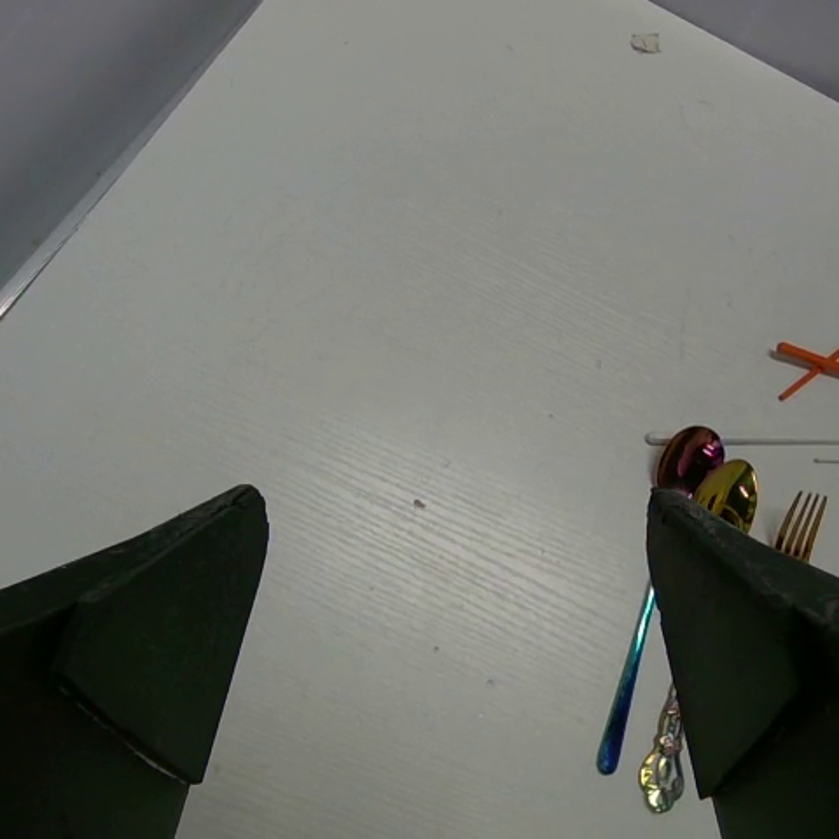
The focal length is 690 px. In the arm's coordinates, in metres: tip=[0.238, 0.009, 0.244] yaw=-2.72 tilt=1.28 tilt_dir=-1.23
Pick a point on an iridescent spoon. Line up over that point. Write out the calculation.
Iridescent spoon: at (694, 453)
Going straight down, the gripper lands at: (352, 619)
Offset right in the image: about 0.196 m
Offset up in the image: about 0.102 m
Image right, in the arm's axes = (cos(yaw), sin(yaw)) = (cos(-2.72), sin(-2.72)) = (-0.912, -0.409)
Image up, in the arm's axes = (-sin(yaw), cos(yaw)) = (0.409, -0.912)
Move = offset right * image right + offset up * image up = 0.196 * (-0.912, -0.409) + 0.102 * (0.409, -0.912) = (-0.137, -0.173) m
Goal = tip + move = (0.238, 0.009) + (-0.137, -0.173) = (0.101, -0.164) m
Length of the move = sqrt((-0.137)^2 + (-0.173)^2) = 0.221 m
Already lined up (within 0.02 m)? 0.221 >= 0.02, so no
